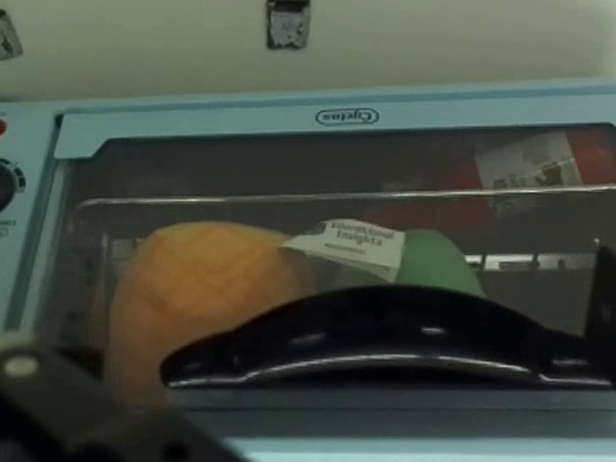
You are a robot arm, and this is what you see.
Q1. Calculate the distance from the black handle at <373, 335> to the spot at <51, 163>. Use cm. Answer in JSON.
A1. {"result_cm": 17.1}

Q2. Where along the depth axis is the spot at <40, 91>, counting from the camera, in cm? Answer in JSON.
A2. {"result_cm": 42.6}

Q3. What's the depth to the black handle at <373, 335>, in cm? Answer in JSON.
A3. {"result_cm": 27.0}

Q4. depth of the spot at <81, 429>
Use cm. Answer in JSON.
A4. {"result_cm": 10.0}

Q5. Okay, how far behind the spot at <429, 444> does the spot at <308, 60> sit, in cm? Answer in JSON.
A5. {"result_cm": 15.2}

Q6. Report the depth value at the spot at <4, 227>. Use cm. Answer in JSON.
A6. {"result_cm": 34.0}

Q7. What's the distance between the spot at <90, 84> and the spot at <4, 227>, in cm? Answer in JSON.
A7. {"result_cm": 11.0}

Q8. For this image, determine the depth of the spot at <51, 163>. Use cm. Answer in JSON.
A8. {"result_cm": 36.9}

